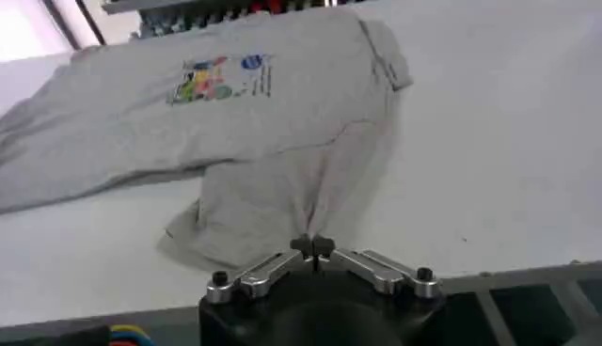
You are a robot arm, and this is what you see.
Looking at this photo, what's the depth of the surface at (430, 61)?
About 16.5 inches.

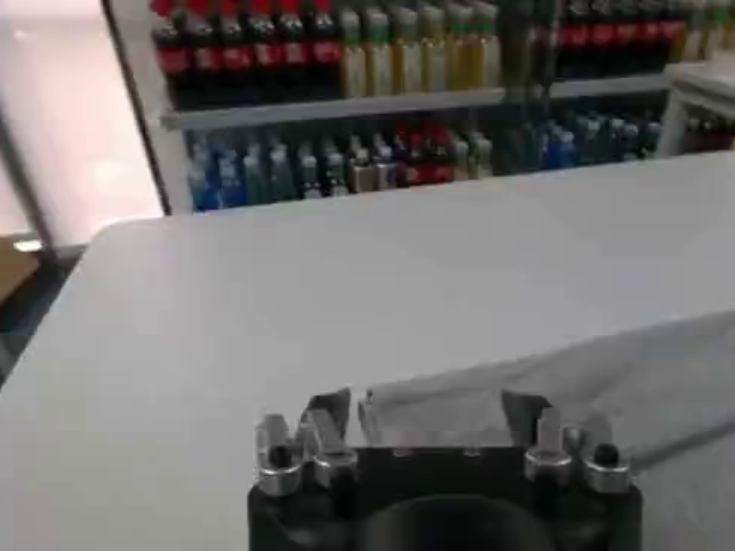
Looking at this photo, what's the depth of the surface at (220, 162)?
About 54.2 inches.

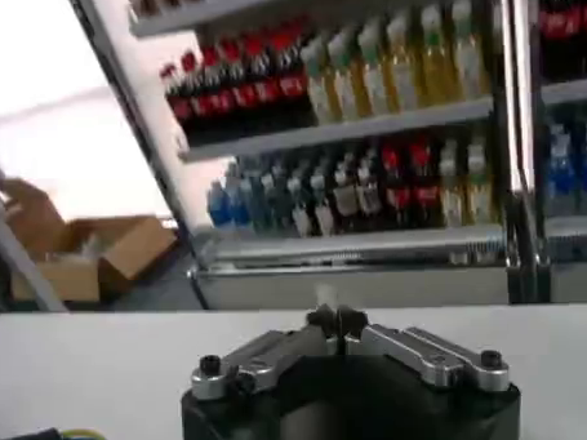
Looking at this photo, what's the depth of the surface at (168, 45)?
About 73.4 inches.

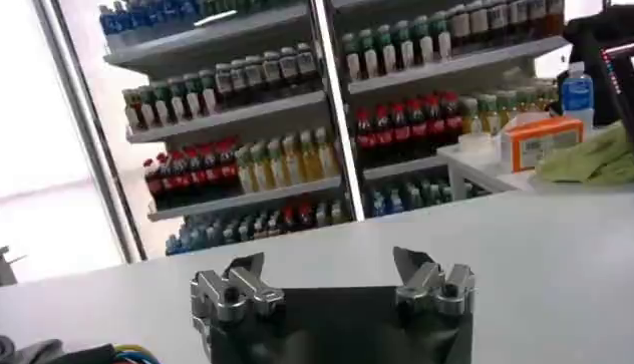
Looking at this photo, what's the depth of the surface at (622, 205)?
About 19.5 inches.

